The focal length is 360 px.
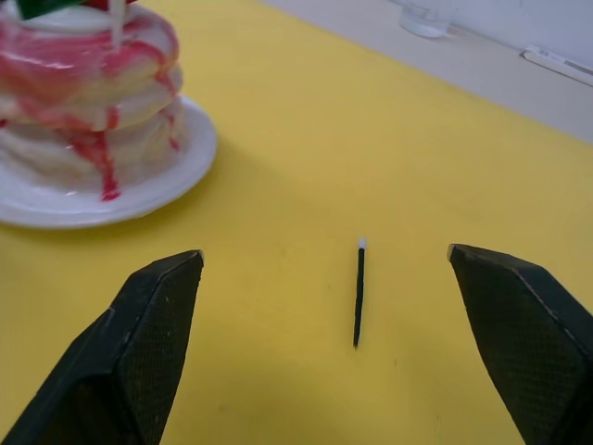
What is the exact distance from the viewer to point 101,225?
165 mm

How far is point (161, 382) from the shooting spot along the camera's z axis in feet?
0.234

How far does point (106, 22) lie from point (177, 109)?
1.77 inches

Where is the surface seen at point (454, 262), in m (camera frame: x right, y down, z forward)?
(0.044, 0.012, 0.100)

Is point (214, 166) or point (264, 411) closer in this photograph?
point (264, 411)

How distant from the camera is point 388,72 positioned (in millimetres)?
349

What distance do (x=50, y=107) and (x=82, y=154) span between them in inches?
0.83

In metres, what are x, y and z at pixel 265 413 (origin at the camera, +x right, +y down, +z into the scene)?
(-0.010, 0.065, 0.119)

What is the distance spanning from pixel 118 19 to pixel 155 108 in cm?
3.4

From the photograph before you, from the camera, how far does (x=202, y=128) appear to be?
19.7 cm

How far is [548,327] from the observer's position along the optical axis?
6.4 centimetres

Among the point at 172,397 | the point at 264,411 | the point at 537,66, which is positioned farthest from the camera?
the point at 537,66

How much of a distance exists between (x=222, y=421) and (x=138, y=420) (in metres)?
0.060

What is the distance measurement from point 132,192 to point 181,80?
0.055 m

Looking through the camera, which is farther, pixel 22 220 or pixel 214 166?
pixel 214 166

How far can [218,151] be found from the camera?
0.711ft

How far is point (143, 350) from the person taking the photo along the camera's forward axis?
64 millimetres

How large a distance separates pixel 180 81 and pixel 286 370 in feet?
0.425

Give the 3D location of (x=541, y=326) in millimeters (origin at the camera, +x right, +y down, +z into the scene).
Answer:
(45, 20, 65)

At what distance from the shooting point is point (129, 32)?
13.7 cm

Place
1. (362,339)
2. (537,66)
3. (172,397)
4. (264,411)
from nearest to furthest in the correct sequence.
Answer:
(172,397), (264,411), (362,339), (537,66)

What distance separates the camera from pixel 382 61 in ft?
1.201

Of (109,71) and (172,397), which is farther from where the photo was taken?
(109,71)
